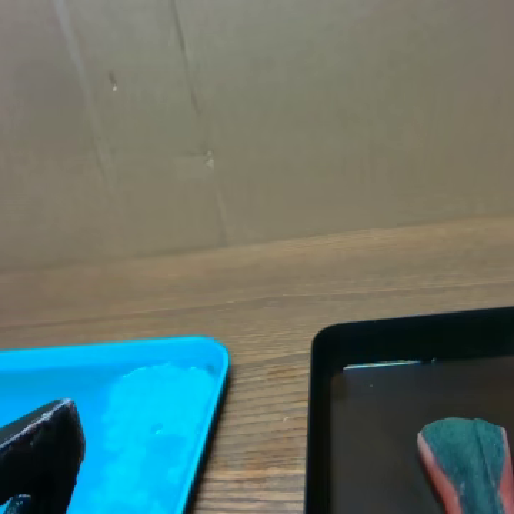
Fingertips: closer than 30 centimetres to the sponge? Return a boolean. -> True
